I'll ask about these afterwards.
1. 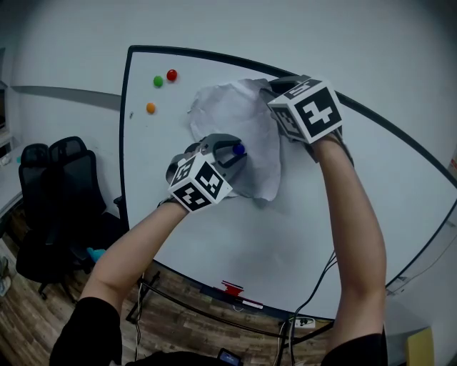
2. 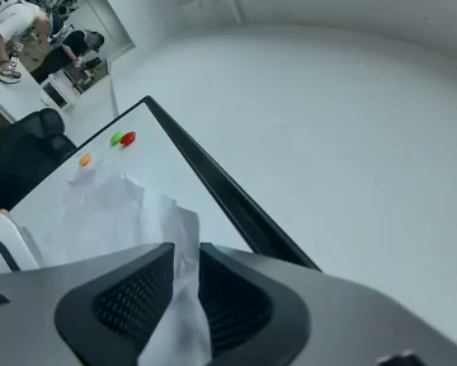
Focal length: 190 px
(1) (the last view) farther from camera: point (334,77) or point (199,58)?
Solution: point (199,58)
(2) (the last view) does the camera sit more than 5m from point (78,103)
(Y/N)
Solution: N
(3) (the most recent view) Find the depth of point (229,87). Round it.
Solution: 1.0m
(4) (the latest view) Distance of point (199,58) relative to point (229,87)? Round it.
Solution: 0.7m
